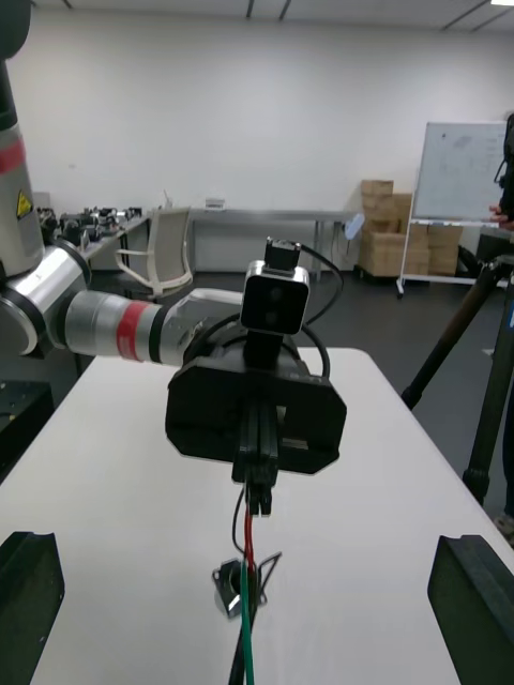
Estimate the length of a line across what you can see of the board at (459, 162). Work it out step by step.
Actual size ≈ 89.6 cm
Edge pixels: (455, 221), (463, 124)
Size in pixels = sqrt((463 - 455)^2 + (221 - 124)^2) = 97 px
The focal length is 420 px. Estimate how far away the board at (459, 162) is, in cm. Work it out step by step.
Depth = focal length * actual size / size in pixels = 420 * 89.6 / 97 = 388.0 cm
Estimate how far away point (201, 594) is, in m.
0.472
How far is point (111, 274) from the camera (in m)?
5.067
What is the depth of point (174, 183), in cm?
479.0
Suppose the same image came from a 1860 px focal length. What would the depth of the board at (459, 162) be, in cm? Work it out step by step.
Depth = focal length * actual size / size in pixels = 1860 * 89.6 / 97 = 1718.1 cm
